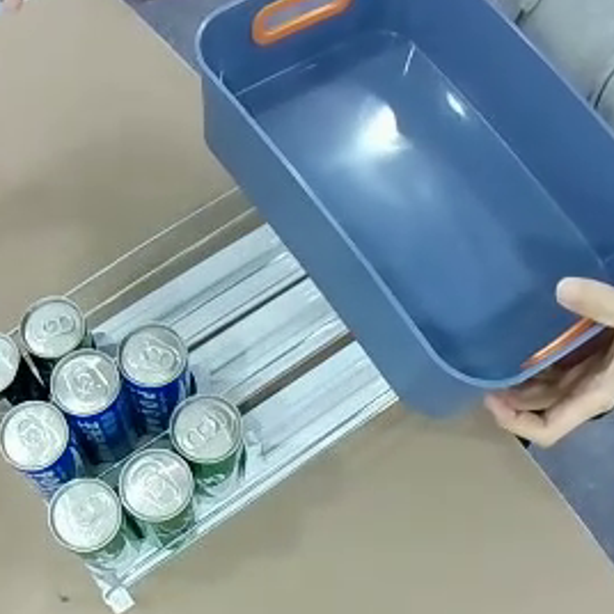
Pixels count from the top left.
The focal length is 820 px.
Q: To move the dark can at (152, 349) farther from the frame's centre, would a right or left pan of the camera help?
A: right
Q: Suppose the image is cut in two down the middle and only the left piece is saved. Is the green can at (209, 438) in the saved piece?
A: yes
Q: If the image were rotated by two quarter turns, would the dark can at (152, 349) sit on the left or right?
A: right
